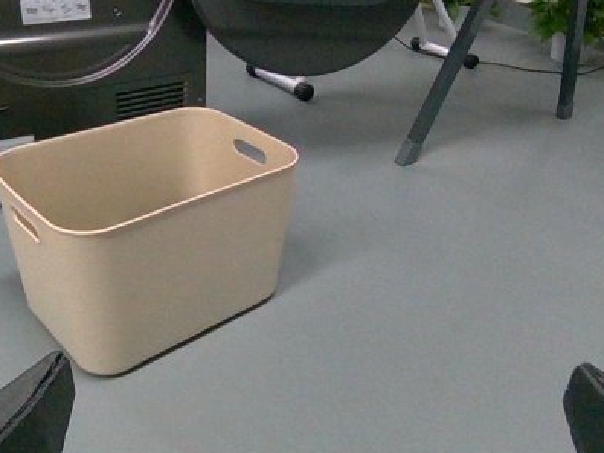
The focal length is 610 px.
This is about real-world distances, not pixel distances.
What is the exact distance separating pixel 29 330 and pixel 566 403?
2.949 ft

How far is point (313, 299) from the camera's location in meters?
1.02

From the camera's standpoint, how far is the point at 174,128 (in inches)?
39.26

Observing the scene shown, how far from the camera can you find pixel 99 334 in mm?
752

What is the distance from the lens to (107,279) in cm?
71.6

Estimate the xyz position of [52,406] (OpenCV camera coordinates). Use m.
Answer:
(-0.038, 0.027, 0.088)

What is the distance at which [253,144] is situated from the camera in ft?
3.10

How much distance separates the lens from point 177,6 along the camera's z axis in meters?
1.19

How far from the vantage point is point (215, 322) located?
2.925ft

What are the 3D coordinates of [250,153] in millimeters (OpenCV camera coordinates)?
(-83, -116, 982)

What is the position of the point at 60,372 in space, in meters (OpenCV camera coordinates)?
(-0.038, 0.023, 0.092)

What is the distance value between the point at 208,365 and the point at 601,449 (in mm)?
790

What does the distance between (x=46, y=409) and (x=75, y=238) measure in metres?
0.63

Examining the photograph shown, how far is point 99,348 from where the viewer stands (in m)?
0.76

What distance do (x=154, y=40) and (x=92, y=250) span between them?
633 mm

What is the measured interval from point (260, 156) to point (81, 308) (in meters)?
0.38

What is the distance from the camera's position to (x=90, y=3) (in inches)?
42.75
